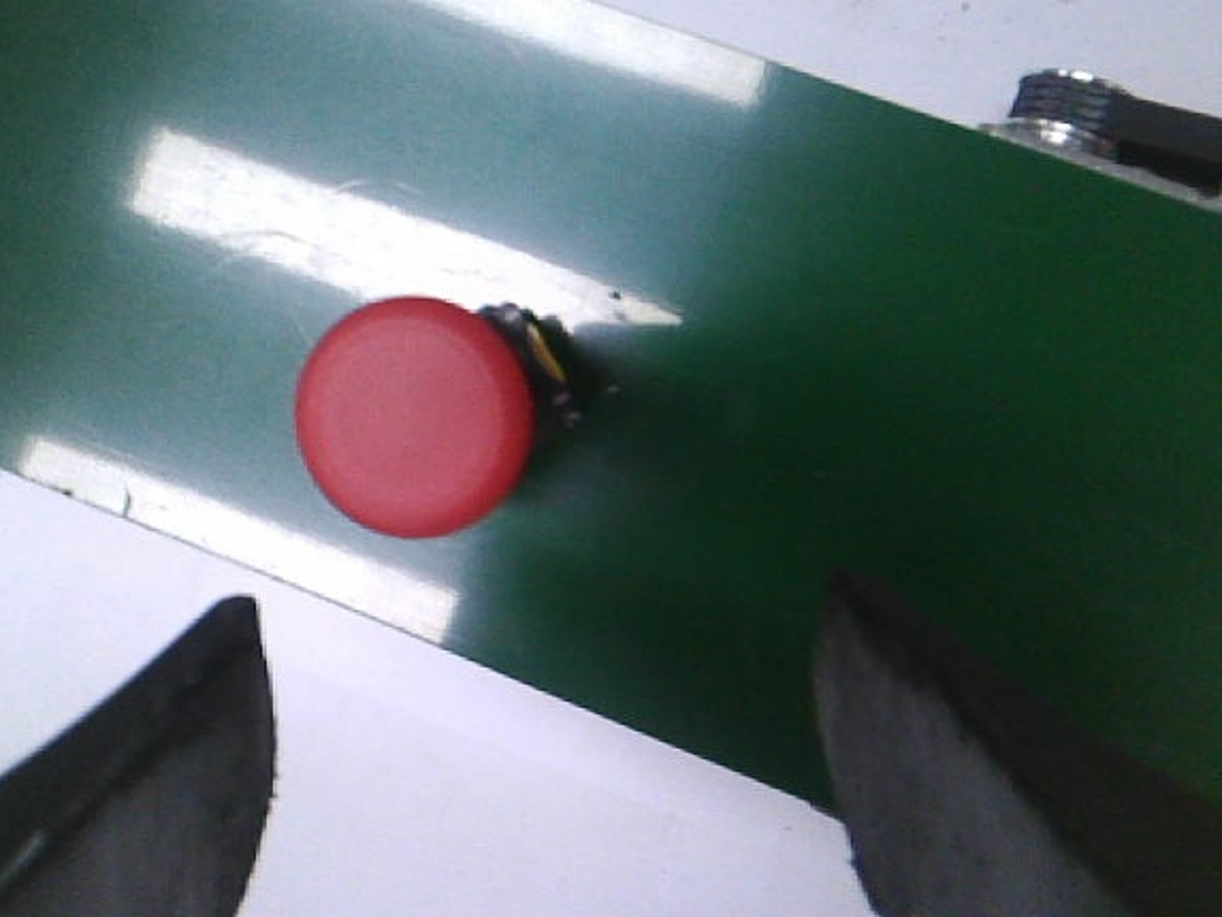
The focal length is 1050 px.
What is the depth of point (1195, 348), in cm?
21.8
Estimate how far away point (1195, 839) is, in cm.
6.7
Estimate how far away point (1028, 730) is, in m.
0.082
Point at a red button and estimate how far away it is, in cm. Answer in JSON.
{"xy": [414, 414], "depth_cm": 15.8}
